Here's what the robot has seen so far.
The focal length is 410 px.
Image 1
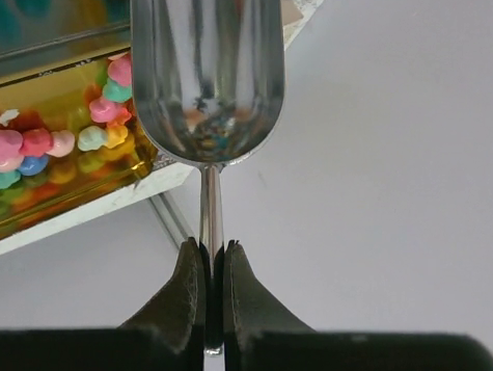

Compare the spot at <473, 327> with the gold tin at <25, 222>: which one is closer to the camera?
The gold tin at <25, 222>
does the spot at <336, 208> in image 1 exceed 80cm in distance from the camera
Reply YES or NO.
NO
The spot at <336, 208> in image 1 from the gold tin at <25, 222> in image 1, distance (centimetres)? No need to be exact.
28cm
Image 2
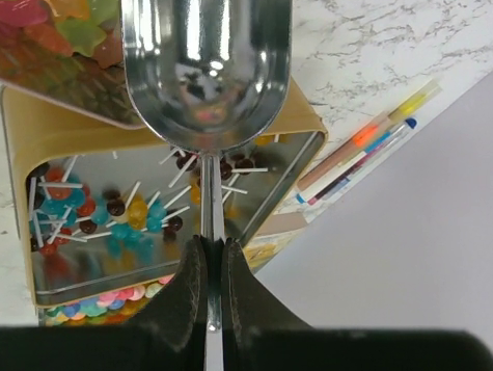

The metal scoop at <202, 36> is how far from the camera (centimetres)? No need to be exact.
11cm
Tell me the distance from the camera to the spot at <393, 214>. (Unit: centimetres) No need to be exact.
49cm
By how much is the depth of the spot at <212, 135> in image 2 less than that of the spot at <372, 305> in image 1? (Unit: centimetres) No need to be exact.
29cm
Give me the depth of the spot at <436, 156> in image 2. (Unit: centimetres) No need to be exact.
46cm
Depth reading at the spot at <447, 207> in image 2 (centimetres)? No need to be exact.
44cm
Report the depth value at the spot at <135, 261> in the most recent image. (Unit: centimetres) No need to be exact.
35cm
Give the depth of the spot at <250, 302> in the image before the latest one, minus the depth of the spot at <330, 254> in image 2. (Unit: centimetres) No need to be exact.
-46cm
